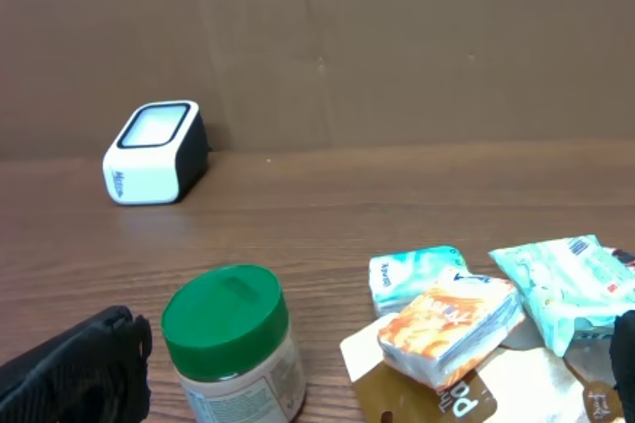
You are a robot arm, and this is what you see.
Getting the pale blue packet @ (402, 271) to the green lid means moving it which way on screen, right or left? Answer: left
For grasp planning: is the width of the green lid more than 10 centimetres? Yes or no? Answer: no
